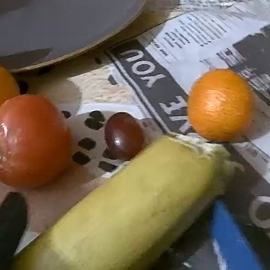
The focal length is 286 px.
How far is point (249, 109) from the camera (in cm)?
12.9
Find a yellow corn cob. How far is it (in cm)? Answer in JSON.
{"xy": [112, 245], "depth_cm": 8.9}
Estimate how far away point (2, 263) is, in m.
0.08
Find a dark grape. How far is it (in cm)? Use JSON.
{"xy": [123, 135], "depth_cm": 14.5}
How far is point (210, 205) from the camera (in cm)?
11.0
